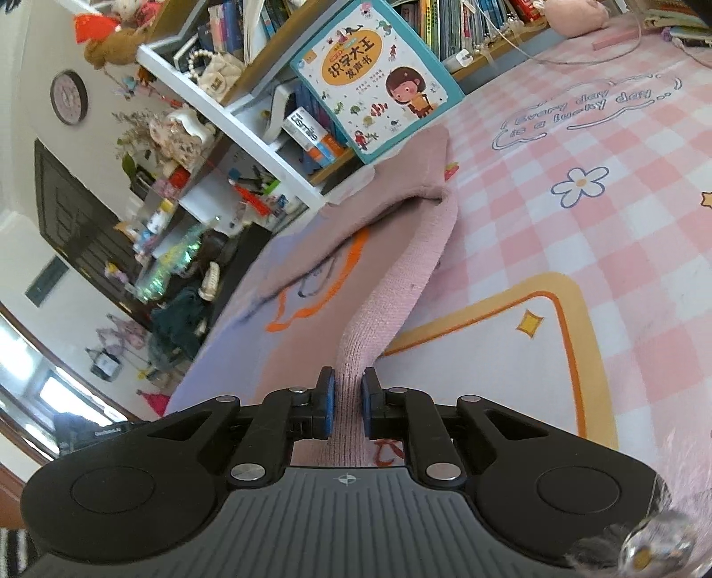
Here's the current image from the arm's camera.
Give the pixel coordinates of a picture book.
=> (x=378, y=75)
From the viewpoint of this shot, is the point at (x=175, y=230) under 59 centimetres away? (yes/no)
=> No
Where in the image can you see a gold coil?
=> Can't see any gold coil
